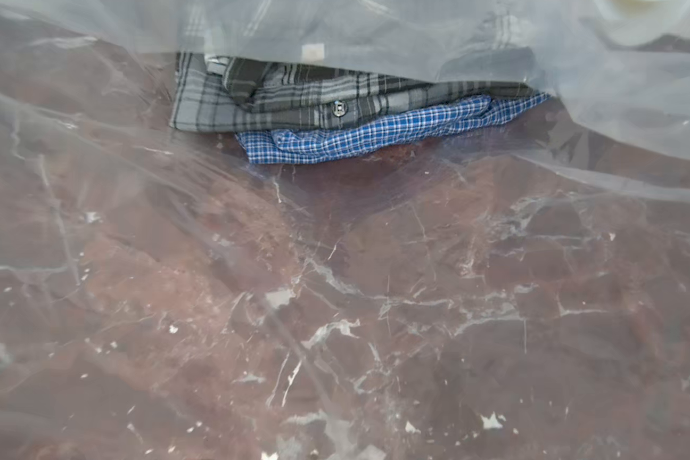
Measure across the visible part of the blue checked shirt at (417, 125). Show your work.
True span: about 25.6 cm
Edges: (246, 152), (529, 108)
Apparent span = sqrt((529 - 246)^2 + (152 - 108)^2) = 286 px
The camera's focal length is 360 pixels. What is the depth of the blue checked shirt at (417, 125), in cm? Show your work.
Depth = focal length * true span / apparent span = 360 * 25.6 / 286 = 32.2 cm
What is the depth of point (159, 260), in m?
0.284
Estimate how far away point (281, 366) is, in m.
0.245
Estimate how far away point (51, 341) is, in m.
0.261
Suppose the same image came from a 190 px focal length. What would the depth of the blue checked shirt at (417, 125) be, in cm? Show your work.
Depth = focal length * true span / apparent span = 190 * 25.6 / 286 = 17.0 cm
